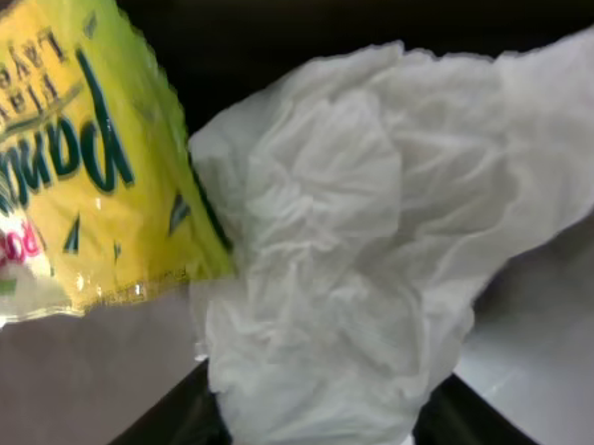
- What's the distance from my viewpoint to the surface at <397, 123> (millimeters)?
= 72
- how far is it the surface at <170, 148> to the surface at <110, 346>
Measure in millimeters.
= 69
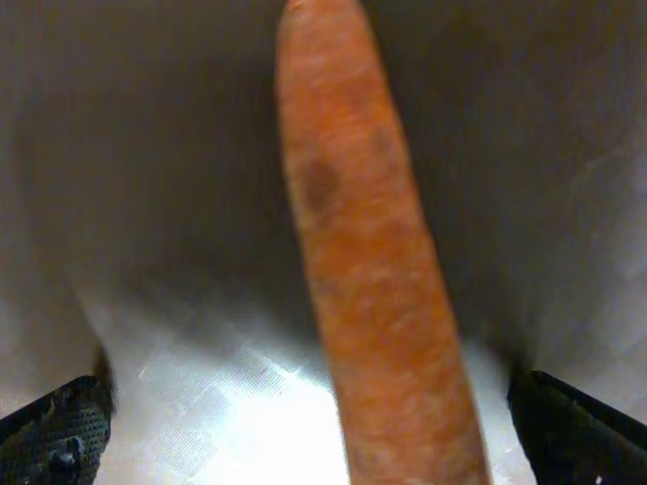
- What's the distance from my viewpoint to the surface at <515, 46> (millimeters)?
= 78
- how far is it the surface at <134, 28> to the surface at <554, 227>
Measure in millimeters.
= 86
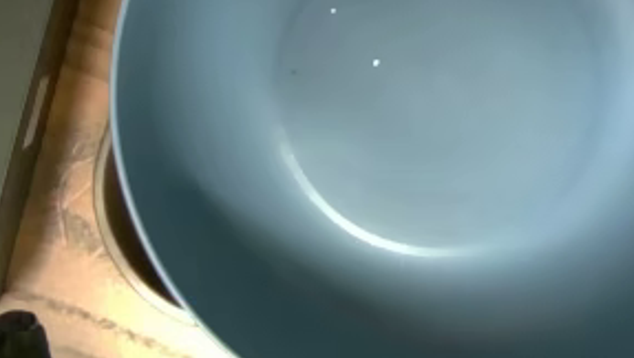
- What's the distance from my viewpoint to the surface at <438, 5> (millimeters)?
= 243
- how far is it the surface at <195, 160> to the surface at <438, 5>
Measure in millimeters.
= 97
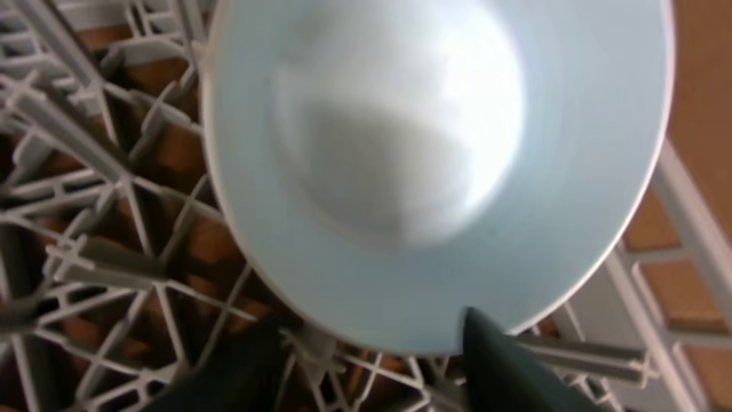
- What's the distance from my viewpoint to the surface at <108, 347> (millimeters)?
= 155
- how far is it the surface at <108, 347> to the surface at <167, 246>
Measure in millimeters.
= 48
